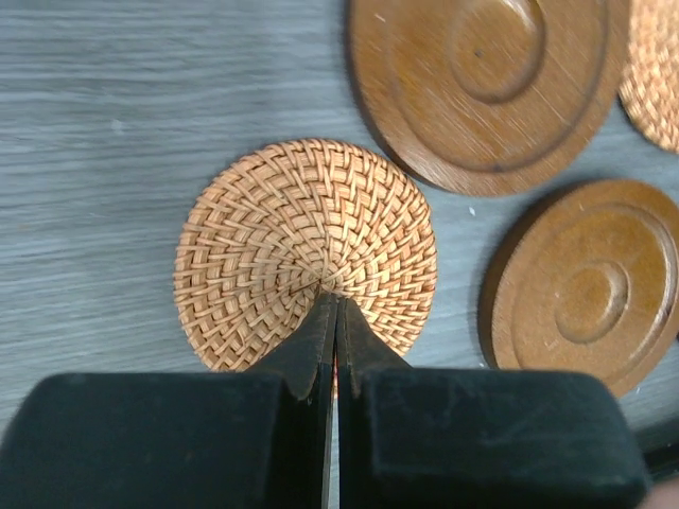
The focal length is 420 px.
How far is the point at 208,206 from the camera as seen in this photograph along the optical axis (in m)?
0.133

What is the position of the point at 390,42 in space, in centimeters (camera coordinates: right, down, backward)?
(1.7, -6.9, -13.4)

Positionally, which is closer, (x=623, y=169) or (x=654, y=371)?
(x=623, y=169)

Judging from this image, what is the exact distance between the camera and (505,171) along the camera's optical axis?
0.155m

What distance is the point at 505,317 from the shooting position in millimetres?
170

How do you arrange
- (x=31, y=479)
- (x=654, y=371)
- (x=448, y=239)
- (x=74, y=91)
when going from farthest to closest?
1. (x=654, y=371)
2. (x=448, y=239)
3. (x=74, y=91)
4. (x=31, y=479)

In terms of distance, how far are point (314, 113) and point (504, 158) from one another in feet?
0.236

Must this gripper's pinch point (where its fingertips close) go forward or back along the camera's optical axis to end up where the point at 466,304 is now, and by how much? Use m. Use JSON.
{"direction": "forward", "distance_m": 0.026}

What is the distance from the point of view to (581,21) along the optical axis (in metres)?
0.149

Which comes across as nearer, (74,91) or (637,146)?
(74,91)

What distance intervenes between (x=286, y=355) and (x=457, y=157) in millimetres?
98

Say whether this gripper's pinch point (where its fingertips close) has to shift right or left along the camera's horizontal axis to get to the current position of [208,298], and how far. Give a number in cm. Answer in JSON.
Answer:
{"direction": "left", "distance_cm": 4.1}

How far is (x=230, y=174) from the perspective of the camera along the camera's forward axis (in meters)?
0.133

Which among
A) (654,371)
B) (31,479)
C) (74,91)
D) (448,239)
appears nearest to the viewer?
(31,479)

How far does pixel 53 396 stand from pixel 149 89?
118 mm

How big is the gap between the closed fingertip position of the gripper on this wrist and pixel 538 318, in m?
0.093

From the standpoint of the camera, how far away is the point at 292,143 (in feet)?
0.447

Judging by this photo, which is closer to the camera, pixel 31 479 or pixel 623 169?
pixel 31 479

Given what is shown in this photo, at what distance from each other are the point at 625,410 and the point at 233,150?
0.773ft

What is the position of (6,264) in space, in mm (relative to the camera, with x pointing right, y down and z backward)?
(-103, 2, -127)

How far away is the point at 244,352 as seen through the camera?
144mm

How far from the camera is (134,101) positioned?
126 millimetres

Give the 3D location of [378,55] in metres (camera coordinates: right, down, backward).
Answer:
(0.013, -0.065, -0.133)

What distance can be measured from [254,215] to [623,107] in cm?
16.0

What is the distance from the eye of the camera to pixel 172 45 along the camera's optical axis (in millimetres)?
125

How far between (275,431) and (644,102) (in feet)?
0.665

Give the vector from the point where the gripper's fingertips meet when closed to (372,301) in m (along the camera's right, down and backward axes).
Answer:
(0.015, -0.001, -0.002)
